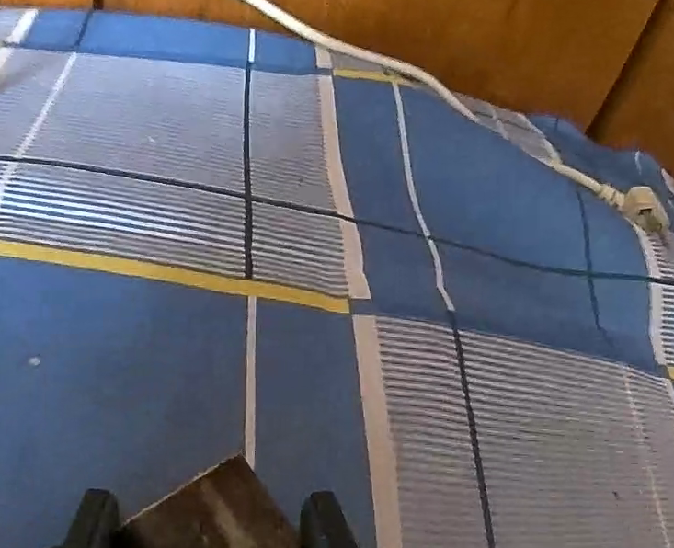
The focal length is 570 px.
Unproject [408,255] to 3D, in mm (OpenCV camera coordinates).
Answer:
(30, -8, 231)

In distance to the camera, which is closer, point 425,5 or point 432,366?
point 432,366

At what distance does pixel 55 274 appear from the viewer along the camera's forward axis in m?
0.164

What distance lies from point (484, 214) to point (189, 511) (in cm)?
21.4

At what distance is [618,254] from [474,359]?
0.124 m

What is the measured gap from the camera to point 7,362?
138 mm

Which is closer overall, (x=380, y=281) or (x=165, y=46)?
(x=380, y=281)

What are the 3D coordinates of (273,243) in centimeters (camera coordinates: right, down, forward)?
(-2.3, -1.1, 20.8)

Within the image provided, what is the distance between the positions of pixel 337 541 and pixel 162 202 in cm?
15.0

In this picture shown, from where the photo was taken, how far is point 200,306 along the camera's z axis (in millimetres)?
177

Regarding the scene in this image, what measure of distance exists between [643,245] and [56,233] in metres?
0.278

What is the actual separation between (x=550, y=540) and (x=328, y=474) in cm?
8.1

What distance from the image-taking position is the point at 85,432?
133 millimetres

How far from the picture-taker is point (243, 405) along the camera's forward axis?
15.8cm

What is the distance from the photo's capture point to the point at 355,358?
185 mm

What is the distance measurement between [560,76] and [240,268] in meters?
0.331

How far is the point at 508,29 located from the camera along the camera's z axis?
0.368 meters

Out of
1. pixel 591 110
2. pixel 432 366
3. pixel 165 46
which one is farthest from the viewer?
pixel 591 110

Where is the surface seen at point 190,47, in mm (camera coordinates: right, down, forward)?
(-74, -127, 289)

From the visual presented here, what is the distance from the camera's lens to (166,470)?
0.135 m

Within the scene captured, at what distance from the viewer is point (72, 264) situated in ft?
0.556

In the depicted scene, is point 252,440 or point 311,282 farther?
point 311,282

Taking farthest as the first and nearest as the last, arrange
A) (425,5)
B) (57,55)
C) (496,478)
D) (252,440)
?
1. (425,5)
2. (57,55)
3. (496,478)
4. (252,440)
